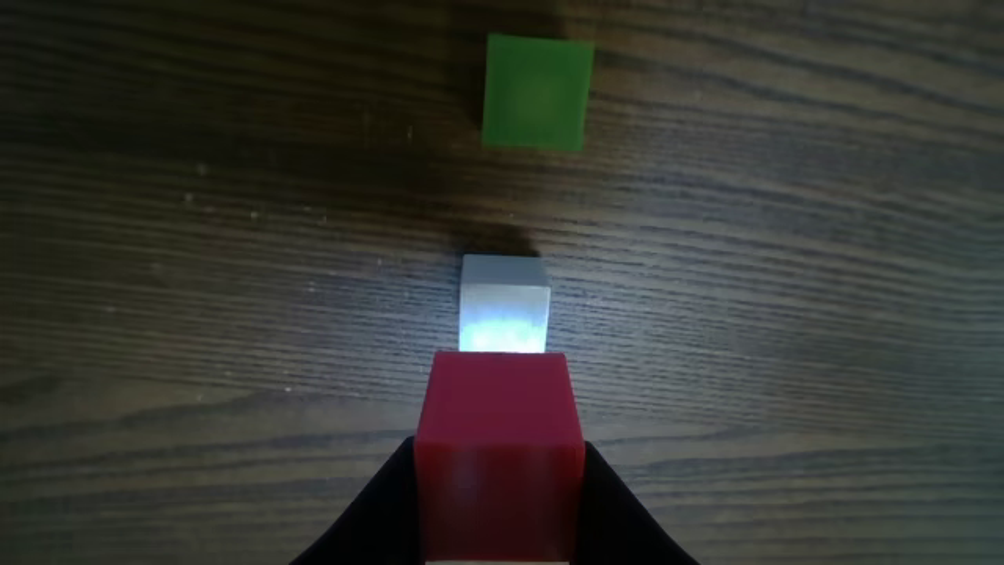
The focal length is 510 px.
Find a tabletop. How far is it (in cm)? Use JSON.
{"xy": [187, 236], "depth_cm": 16.5}
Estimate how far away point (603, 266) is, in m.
0.171
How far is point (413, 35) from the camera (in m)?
0.145
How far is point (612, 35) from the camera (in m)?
0.147
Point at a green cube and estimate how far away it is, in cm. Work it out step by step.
Location: (538, 91)
Endpoints: (533, 147), (541, 39)
Span in the image = √((541 − 533)² + (147 − 39)²) = 108 px
Real span ≈ 2.5 cm
Depth = focal length × real span ÷ span in the image = 510 × 2.5 ÷ 108 = 11.8 cm
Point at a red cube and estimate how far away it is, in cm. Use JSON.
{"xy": [501, 448], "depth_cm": 7.8}
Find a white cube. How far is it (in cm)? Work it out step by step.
Location: (505, 303)
Endpoints: (460, 302), (550, 304)
Span in the image = √((550 − 460)² + (304 − 302)²) = 90 px
Real span ≈ 2.5 cm
Depth = focal length × real span ÷ span in the image = 510 × 2.5 ÷ 90 = 14.2 cm
